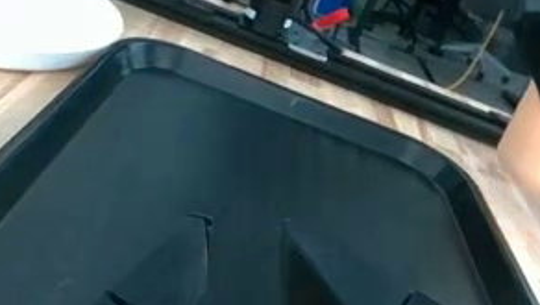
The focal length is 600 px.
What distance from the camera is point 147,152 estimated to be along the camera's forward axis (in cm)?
42.5

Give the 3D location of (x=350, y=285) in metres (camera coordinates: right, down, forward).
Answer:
(0.010, 0.017, 0.079)

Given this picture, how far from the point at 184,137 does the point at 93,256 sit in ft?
0.558

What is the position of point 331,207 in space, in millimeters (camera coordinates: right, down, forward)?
(45, 42, 461)

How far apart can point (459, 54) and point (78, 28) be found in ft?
10.660

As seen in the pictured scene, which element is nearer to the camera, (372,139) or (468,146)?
(372,139)

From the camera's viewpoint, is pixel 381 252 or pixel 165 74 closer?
pixel 381 252

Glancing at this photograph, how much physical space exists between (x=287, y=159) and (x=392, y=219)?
95 mm

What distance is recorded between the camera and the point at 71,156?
38.2 cm

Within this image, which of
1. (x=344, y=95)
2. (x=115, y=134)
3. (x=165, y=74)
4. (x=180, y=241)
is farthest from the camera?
(x=344, y=95)

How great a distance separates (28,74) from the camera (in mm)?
456

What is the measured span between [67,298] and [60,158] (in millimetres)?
121

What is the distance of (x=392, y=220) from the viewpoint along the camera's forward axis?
481mm

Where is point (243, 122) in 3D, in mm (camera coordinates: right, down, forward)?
(-25, -26, 531)

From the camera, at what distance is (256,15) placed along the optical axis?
74.1 centimetres

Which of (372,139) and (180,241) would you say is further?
(372,139)

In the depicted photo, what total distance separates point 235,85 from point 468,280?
26.7cm

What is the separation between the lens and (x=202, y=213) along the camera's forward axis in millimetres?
385

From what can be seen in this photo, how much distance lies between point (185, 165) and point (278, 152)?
102 mm

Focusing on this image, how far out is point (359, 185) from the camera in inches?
20.09

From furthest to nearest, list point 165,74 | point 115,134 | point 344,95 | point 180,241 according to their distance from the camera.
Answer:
point 344,95, point 165,74, point 115,134, point 180,241

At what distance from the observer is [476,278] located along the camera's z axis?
452 mm

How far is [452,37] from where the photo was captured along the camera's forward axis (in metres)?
3.506
